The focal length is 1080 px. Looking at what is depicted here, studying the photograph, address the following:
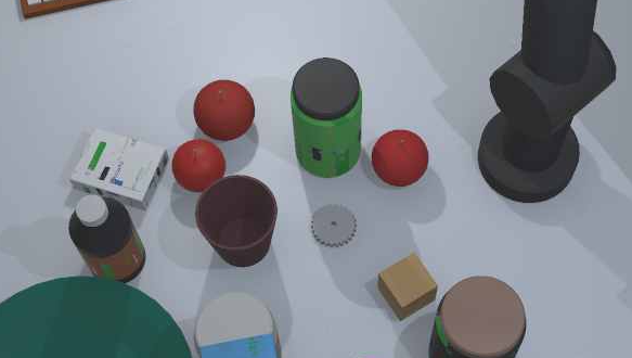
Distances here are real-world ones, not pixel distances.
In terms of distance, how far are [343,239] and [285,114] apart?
0.585 ft

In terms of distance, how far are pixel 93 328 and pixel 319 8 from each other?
483 millimetres

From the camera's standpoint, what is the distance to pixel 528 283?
1183mm

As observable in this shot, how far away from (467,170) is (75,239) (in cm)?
44.9

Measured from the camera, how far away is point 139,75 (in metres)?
1.314

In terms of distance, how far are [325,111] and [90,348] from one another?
360 mm

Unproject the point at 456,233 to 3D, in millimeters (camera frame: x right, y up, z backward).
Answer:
(159, -62, -1211)

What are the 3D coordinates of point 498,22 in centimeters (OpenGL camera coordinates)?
(22.6, 19.5, -133.4)

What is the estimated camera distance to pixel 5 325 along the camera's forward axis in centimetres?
116.2

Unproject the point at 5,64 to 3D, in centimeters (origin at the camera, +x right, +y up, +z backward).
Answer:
(-37.8, 13.9, -132.6)

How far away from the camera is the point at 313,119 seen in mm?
1130

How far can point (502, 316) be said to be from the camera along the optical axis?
1026 mm

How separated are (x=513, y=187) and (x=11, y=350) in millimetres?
575

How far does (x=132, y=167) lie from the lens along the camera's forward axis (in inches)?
48.41

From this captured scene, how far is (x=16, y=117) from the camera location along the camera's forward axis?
1293 mm

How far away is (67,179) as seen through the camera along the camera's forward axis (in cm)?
125.5

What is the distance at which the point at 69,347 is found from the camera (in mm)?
1162
